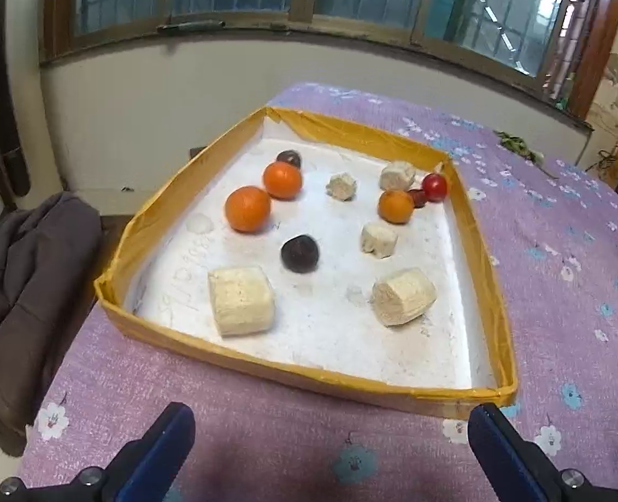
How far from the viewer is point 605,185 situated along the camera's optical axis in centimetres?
65.7

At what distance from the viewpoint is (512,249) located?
0.303 meters

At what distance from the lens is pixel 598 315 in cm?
24.5

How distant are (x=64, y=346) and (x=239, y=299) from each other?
0.480m

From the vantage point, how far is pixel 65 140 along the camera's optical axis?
1440 millimetres

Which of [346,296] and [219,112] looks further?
[219,112]

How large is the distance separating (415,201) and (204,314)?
22.6 centimetres

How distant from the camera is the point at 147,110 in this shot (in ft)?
4.451

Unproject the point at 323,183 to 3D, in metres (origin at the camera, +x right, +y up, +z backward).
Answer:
(0.014, 0.067, -0.327)

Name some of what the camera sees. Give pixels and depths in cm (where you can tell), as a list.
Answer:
- yellow-rimmed tray (280, 366): 12.9 cm
- red fruit (435, 185): 32.8 cm
- grey coat (19, 281)

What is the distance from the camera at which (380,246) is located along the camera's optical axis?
9.66 inches

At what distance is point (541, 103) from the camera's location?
110.9 centimetres

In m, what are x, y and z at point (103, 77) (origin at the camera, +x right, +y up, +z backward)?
(-0.980, 0.878, -1.233)

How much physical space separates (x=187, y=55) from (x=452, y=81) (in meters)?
1.085

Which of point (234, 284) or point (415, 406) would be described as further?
point (234, 284)

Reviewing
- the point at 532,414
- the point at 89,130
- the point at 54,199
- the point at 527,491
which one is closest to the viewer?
the point at 527,491

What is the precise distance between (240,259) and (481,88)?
1.371m

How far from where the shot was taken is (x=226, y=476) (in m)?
0.126
